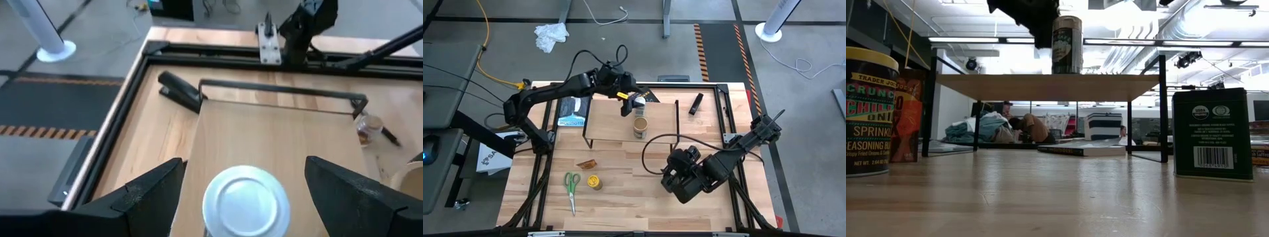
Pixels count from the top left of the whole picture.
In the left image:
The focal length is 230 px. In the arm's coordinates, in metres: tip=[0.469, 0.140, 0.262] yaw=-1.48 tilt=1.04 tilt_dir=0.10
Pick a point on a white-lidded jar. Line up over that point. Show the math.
White-lidded jar: at (244, 204)
Where the gripper would land: (243, 179)
Offset right in the image ≈ 0.000 m
Offset up in the image ≈ -0.013 m
Image right, in the arm's axes = (cos(yaw), sin(yaw)) = (cos(-1.48), sin(-1.48)) = (0.091, -0.996)
Image up, in the arm's axes = (-sin(yaw), cos(yaw)) = (0.996, 0.091)
Move = offset right · image right + offset up · image up = 0.000 · (0.091, -0.996) + (-0.013) · (0.996, 0.091) = (-0.013, -0.001) m
Goal = tip + move = (0.469, 0.140) + (-0.013, -0.001) = (0.456, 0.139) m
Length of the move = √((-0.013)² + (-0.001)²) = 0.013 m
Lined up before moving (within 0.02 m)? 0.013 < 0.02, so yes
